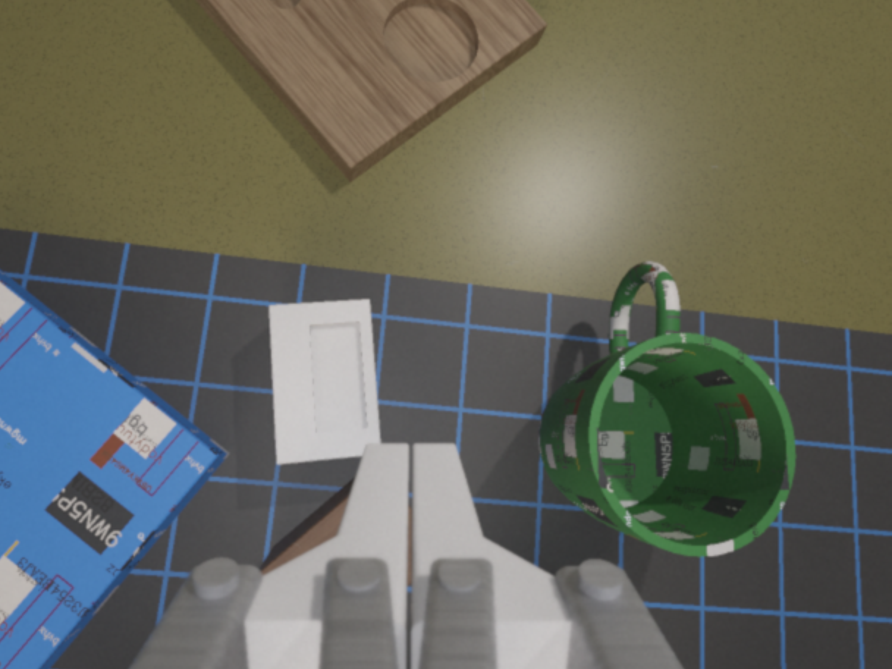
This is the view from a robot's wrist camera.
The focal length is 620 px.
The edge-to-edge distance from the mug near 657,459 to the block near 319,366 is 3.2 in.
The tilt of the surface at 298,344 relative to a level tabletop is 0°.
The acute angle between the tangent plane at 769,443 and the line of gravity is 1°.
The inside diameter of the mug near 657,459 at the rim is 3.2 in.
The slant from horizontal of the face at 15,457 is 0°.
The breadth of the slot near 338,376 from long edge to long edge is 0.9 in.
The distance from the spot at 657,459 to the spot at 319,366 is 7.3 in.
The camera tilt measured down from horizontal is 77°.
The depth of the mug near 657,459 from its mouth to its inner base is 3.1 in.
